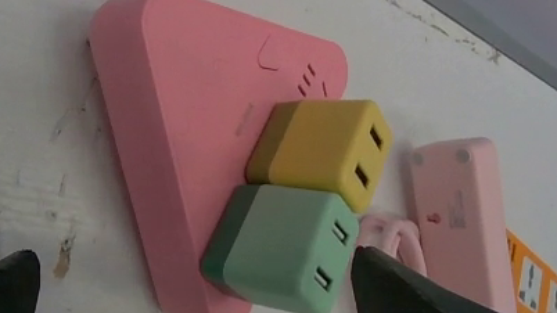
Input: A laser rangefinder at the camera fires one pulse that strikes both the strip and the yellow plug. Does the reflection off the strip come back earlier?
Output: no
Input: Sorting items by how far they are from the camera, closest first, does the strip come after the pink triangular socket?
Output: yes
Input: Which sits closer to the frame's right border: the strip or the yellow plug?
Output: the strip
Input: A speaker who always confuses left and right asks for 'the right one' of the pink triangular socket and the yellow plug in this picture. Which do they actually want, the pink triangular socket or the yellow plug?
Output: the pink triangular socket
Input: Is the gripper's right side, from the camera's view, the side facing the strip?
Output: yes
